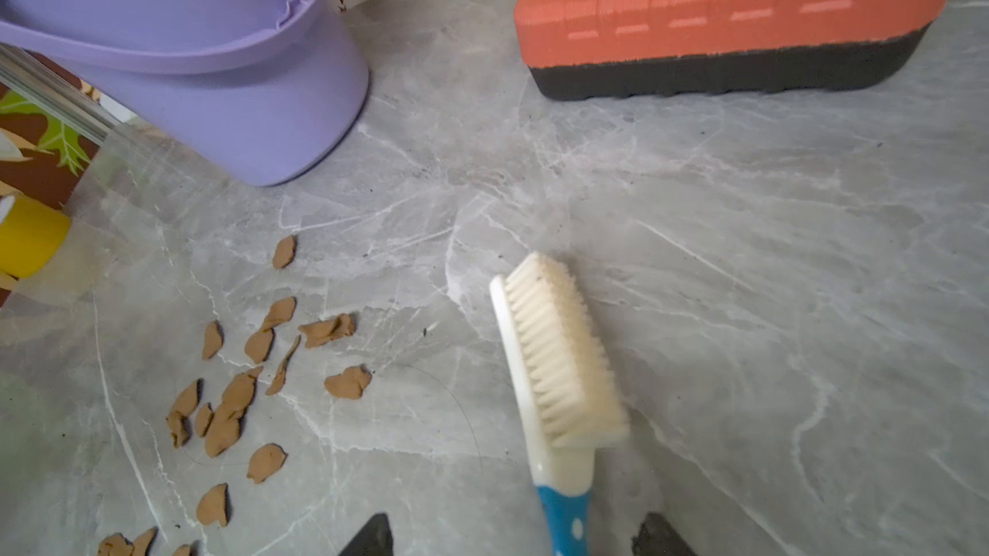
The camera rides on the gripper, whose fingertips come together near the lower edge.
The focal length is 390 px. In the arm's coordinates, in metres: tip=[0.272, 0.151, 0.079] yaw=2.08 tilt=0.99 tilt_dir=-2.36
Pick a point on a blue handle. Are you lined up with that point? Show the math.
Blue handle: at (570, 537)
Going straight down, the gripper lands at: (562, 533)
Gap right in the picture: about 0.003 m
Gap up in the picture: about -0.001 m
Picture right, in the arm's axes = (cos(yaw), sin(yaw)) = (cos(2.08), sin(2.08)) = (-0.487, 0.873)
Picture up, in the arm's axes = (-sin(yaw), cos(yaw)) = (-0.873, -0.487)
Move = gap right * picture right + gap up * picture up = 0.003 * (-0.487, 0.873) + (-0.001) * (-0.873, -0.487) = (-0.001, 0.003) m
Target = tip + move = (0.272, 0.151) + (-0.001, 0.003) = (0.271, 0.154) m
Length of the move = sqrt((-0.001)^2 + 0.003^2) = 0.003 m
Lined up (within 0.02 m)? 0.003 < 0.02, so yes
